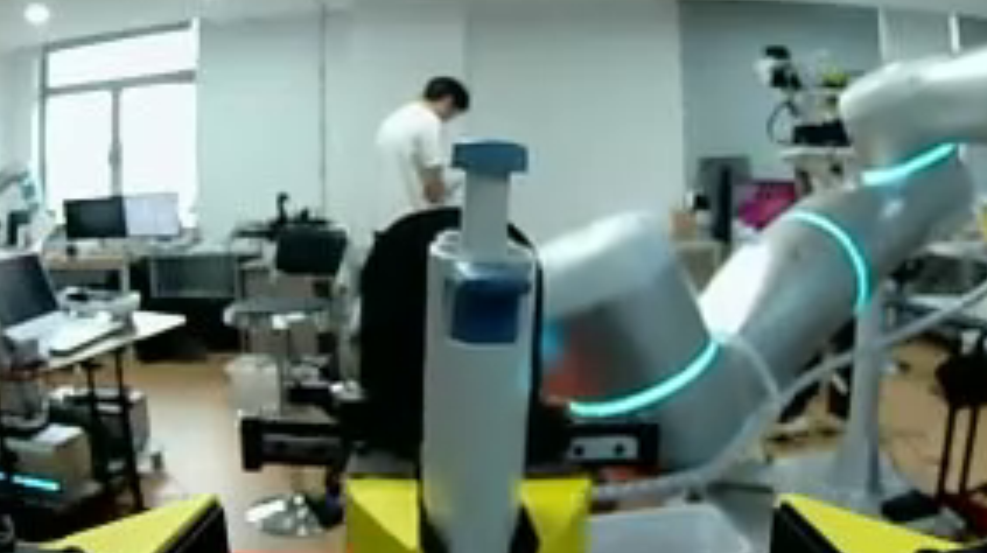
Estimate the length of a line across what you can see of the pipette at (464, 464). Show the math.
Actual size ≈ 2.3 cm
Edge pixels: (423, 463), (524, 467)
Apparent size = √((524 − 423)² + (467 − 463)²) = 101 px
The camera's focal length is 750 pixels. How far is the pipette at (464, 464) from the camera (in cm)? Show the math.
Depth = focal length × actual size ÷ apparent size = 750 × 2.3 ÷ 101 = 17.1 cm
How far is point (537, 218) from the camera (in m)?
5.303
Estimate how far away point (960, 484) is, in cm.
218.1
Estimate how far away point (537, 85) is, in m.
5.295
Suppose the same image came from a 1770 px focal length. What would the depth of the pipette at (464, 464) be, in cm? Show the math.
Depth = focal length × actual size ÷ apparent size = 1770 × 2.3 ÷ 101 = 40.3 cm
